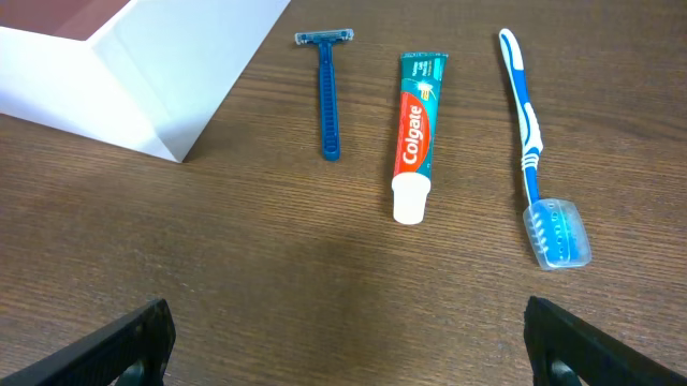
Which direction, left or right, in the camera's frame, would you tell someone to slide the gripper so it sits level with the toothpaste tube side to side?
right
Which direction, right or left, do you sweep the toothpaste tube to get it closer to the gripper, as the camera sees it?
left
